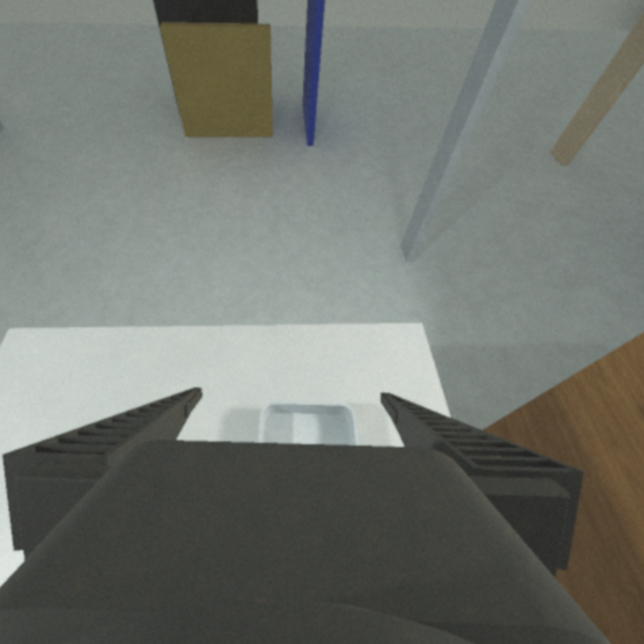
- fingers to the tray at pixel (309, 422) how far
Use cm.
- Roughly 21.3 cm.
- left or right of the gripper, the spot at pixel (134, 360)?
- Left.
- How far left or right of the fingertips is the spot at pixel (294, 387)? Use cm.
- 0.2 cm right.
- Which way should the end effector shift to line up with the spot at pixel (315, 397), left or right?
- Right.
